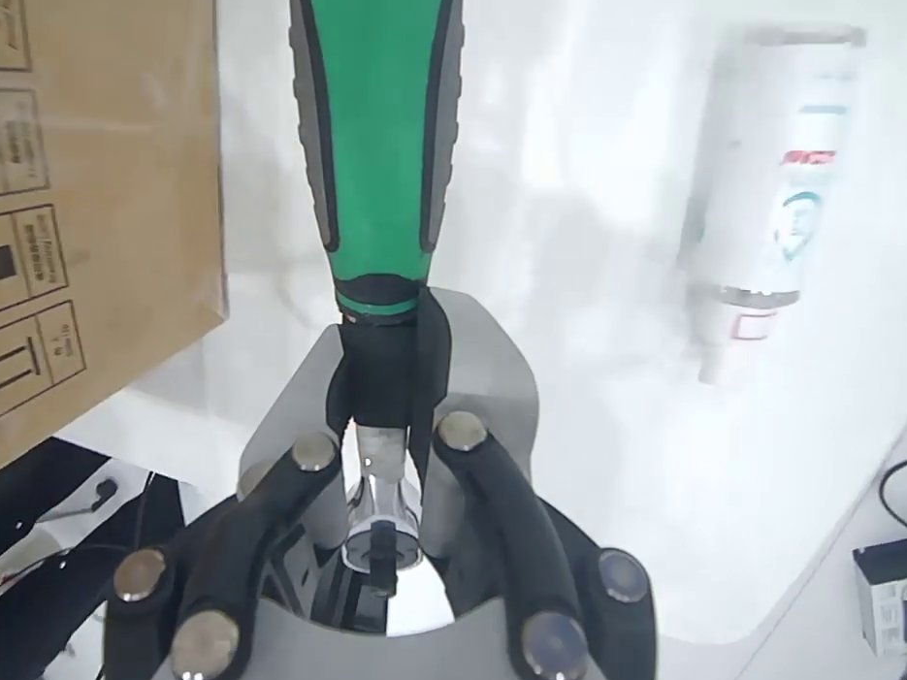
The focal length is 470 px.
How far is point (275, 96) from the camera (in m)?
0.239
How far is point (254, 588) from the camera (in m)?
0.062
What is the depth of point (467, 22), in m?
0.204
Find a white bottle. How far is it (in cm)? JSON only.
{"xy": [770, 180], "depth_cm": 16.6}
